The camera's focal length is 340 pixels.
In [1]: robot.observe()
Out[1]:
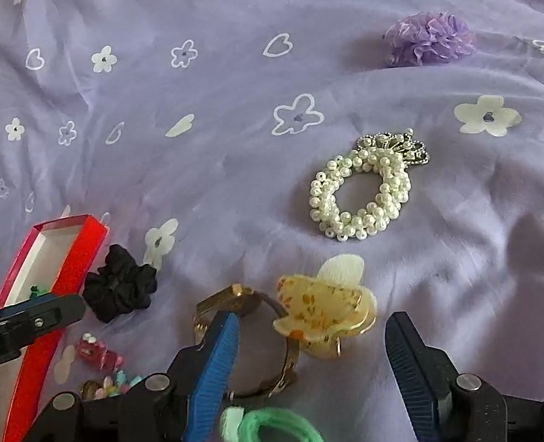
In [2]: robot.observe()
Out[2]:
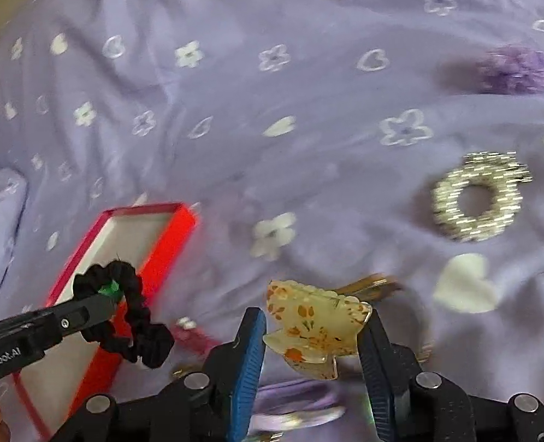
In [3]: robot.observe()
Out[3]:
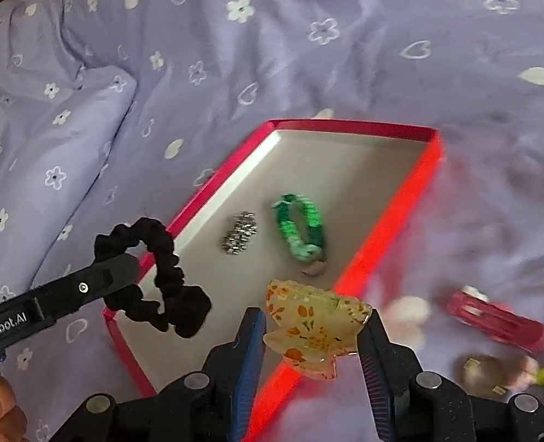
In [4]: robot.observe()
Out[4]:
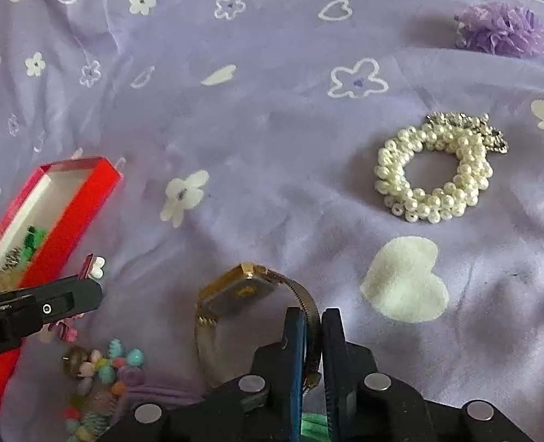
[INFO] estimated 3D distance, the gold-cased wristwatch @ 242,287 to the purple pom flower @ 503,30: 0.247 m
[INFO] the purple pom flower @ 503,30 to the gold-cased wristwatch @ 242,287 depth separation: 0.037 m
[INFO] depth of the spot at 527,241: 0.111 m
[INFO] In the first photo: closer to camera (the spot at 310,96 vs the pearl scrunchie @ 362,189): The pearl scrunchie @ 362,189
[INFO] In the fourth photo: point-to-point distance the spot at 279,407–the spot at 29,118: 0.648 m
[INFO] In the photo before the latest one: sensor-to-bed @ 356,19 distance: 0.383 m
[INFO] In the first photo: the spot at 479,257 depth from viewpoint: 0.133 m
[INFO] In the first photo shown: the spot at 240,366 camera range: 0.160 m
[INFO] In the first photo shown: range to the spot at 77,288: 0.285 m
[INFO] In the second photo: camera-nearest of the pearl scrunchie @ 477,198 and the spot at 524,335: The spot at 524,335
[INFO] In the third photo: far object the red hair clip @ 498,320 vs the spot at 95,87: The spot at 95,87
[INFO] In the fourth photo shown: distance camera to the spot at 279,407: 0.070 m
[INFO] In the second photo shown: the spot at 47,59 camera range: 0.485 m
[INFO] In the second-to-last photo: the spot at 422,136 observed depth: 0.244 m
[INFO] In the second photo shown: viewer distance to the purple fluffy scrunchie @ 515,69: 0.216 m
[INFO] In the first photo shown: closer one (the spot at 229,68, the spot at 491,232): The spot at 491,232
